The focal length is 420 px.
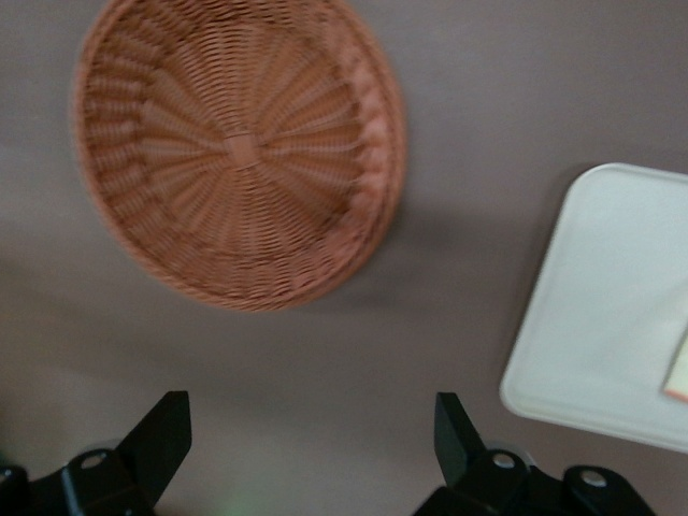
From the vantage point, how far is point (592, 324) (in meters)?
0.408

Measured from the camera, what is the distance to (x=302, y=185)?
15.75 inches

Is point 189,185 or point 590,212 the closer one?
point 590,212

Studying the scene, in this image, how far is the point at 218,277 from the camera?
41.2 centimetres

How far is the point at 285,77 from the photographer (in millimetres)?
372

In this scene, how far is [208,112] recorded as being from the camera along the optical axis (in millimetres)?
390

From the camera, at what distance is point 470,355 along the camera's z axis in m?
0.437

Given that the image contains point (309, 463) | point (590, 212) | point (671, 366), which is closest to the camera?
point (590, 212)

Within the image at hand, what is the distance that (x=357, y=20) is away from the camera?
1.030ft

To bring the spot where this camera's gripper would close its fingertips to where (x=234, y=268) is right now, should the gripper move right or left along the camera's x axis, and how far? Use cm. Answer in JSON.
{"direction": "left", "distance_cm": 10.0}

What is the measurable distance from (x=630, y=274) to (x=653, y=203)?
0.067 meters

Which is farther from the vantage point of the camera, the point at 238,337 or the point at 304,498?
the point at 304,498

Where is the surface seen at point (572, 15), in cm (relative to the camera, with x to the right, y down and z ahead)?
(18.3, -20.2, 33.7)

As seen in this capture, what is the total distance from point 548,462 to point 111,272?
534mm

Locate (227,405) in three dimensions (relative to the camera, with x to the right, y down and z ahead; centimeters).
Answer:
(-14.3, 17.0, 49.8)

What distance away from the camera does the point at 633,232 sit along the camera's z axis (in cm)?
37.8

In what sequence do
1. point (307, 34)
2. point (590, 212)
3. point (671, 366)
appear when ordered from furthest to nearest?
point (671, 366)
point (590, 212)
point (307, 34)

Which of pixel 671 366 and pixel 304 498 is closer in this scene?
pixel 671 366

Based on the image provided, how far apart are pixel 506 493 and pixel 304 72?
1.182 feet

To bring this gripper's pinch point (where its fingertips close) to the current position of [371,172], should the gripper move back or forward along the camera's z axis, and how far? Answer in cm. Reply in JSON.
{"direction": "forward", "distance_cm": 20.2}

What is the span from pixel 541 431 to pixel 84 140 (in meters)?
0.539

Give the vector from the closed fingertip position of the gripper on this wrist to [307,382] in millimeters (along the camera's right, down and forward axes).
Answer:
(-32, 82, 310)

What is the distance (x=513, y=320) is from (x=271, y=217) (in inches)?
10.38

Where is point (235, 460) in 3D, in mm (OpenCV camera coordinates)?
(-140, 248, 522)

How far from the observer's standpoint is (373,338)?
0.446 meters

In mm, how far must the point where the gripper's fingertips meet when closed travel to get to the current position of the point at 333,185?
263

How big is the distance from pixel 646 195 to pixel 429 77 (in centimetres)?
21.9
